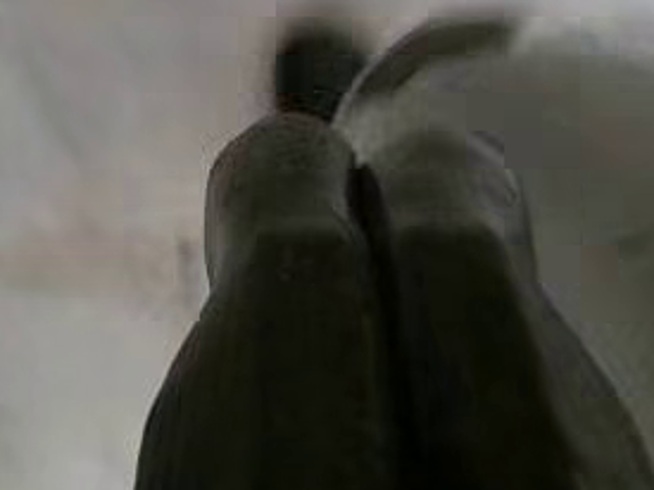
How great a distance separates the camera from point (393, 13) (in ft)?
2.082

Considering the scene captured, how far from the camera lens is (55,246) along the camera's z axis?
661mm

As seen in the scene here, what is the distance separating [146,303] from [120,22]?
0.193 meters

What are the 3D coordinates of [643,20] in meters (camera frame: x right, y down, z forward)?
(0.212, -0.152, 0.651)

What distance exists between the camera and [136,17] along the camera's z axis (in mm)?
624

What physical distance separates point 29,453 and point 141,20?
1.042 feet

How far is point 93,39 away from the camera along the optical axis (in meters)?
0.626

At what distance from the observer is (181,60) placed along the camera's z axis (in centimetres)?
63.3

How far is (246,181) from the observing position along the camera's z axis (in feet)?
0.280

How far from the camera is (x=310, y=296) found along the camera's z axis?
0.216ft

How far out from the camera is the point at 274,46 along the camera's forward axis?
0.634 metres

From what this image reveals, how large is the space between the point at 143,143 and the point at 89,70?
0.061 metres

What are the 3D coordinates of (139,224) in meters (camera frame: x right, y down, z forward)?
(-0.130, -0.015, 0.661)

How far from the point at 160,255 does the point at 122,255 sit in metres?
0.026

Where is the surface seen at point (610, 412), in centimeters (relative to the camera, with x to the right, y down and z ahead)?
(1.9, 1.1, 6.7)

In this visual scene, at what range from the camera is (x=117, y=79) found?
24.94 inches
